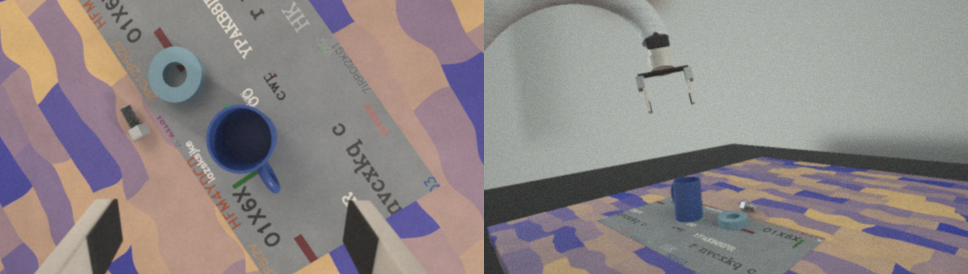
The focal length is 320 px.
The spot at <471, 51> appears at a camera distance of 37.5 centimetres.
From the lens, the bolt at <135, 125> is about 41.2 centimetres away.
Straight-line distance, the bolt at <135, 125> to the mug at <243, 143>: 14.3 centimetres.
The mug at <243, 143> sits 40.8 centimetres from the camera.
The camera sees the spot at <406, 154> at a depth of 38.6 centimetres.
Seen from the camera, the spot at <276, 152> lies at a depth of 40.6 centimetres.
